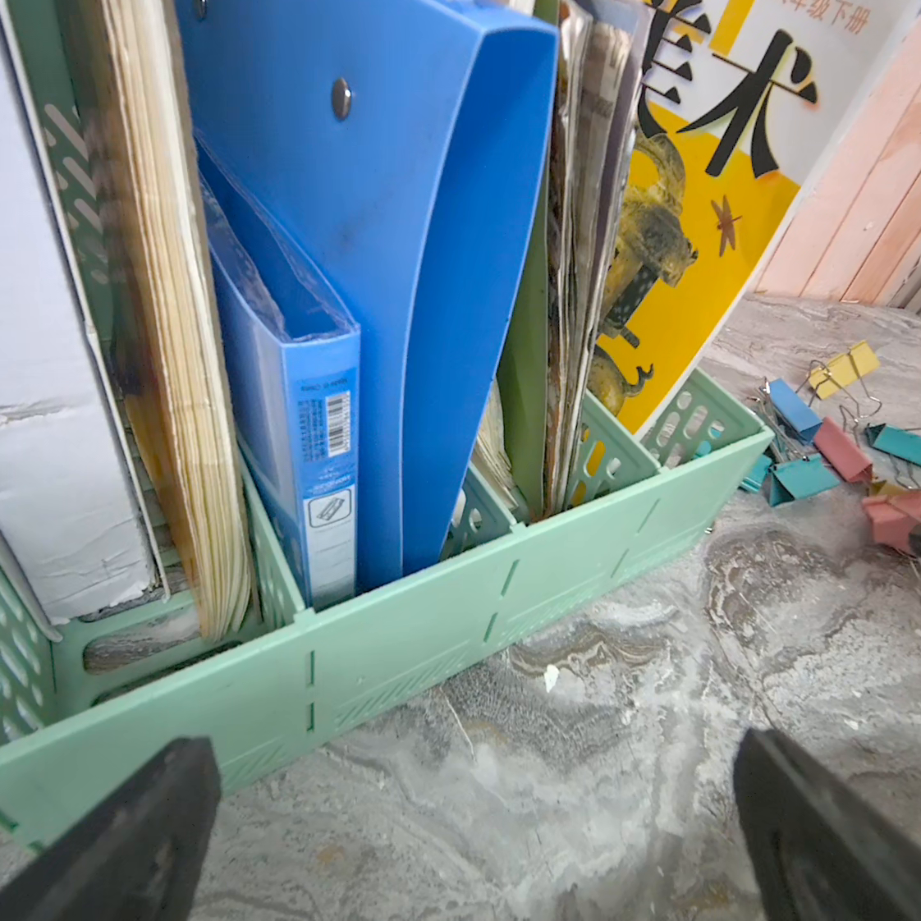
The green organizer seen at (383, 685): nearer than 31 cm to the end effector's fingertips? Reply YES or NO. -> YES
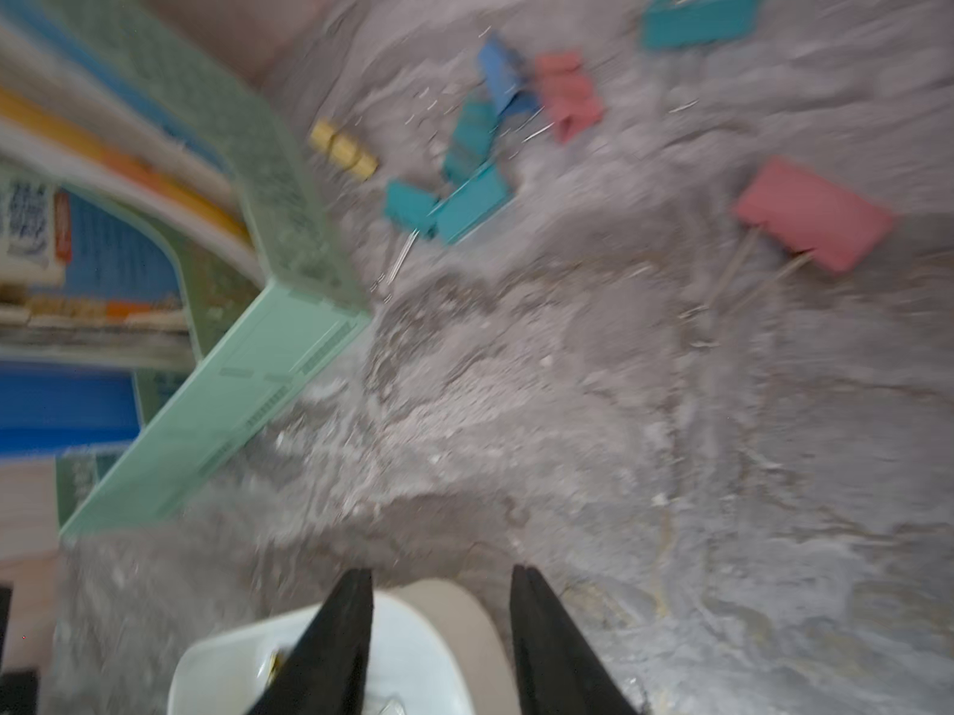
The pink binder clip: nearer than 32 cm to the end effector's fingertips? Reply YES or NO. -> YES
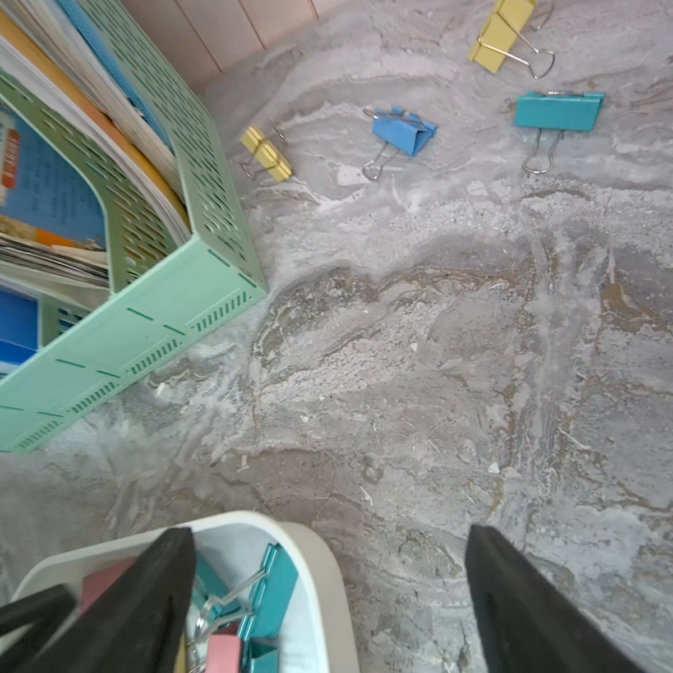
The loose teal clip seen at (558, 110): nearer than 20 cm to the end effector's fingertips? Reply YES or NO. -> NO
